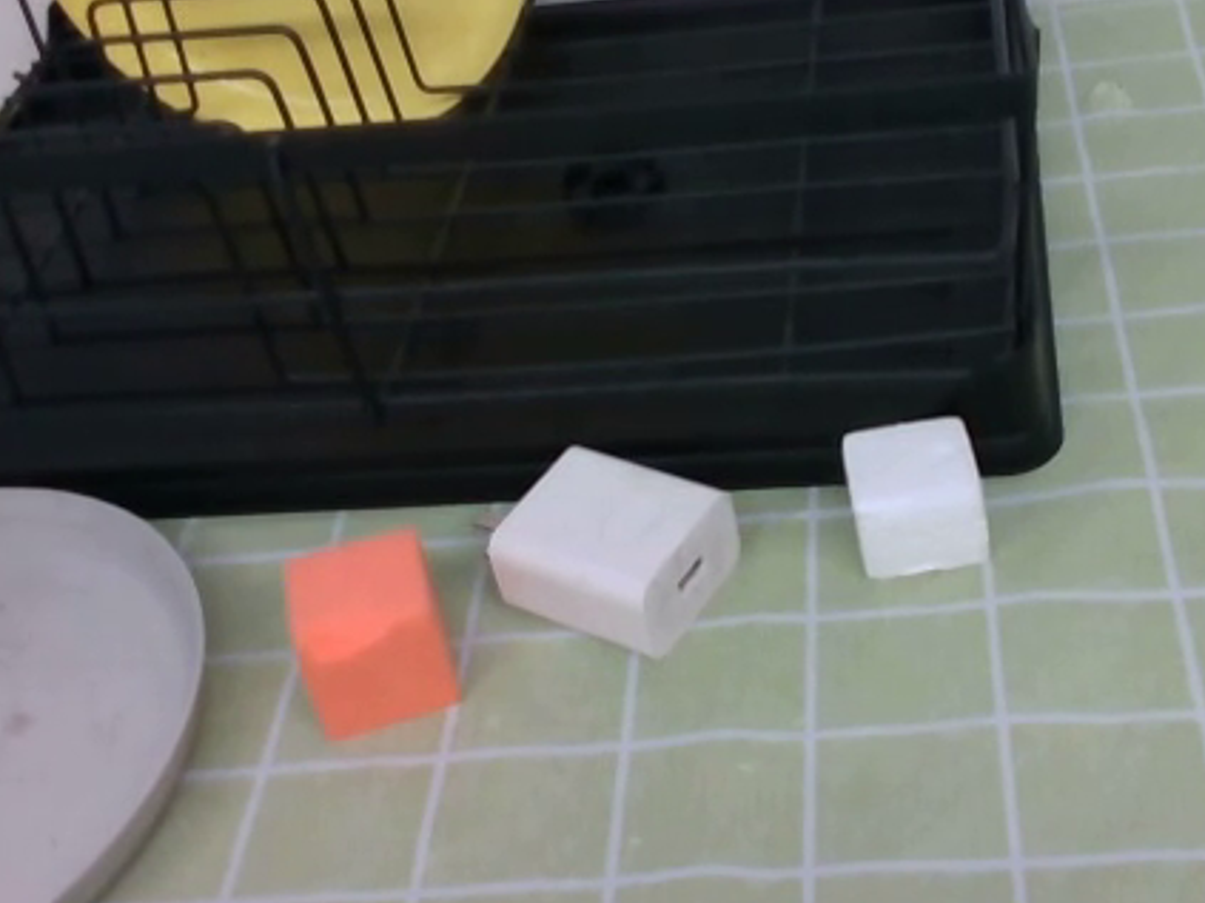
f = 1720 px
What would you say the width of the orange cube is? [m]
Roughly 0.037 metres
The rack or the plate @ [9, 630]: which one is farther away from the camera?
The rack
